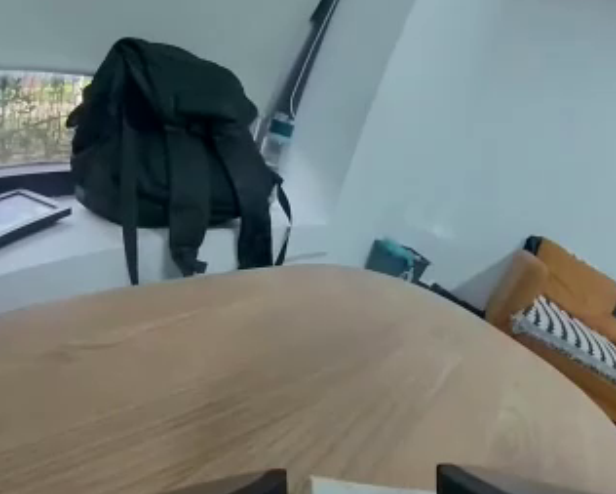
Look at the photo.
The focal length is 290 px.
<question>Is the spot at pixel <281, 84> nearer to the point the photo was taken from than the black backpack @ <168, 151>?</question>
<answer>No.</answer>
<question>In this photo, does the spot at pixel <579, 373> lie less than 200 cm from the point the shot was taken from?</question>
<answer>Yes.</answer>
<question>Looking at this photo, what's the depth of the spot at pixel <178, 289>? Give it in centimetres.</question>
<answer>23.7 cm.</answer>
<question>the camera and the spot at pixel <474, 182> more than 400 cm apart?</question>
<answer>No.</answer>
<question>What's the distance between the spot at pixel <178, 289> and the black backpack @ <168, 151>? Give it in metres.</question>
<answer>0.325 m.</answer>
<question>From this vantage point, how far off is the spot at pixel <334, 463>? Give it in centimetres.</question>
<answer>11.9 cm.</answer>
